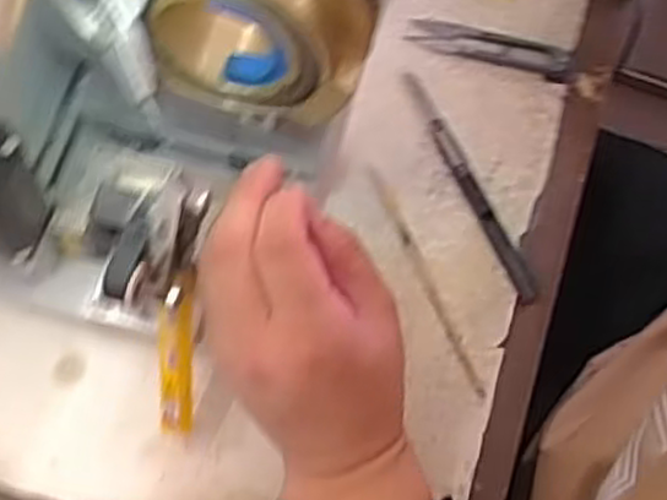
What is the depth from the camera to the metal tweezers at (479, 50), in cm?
57.4
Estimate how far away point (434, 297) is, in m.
0.51
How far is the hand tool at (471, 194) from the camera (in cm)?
53.7
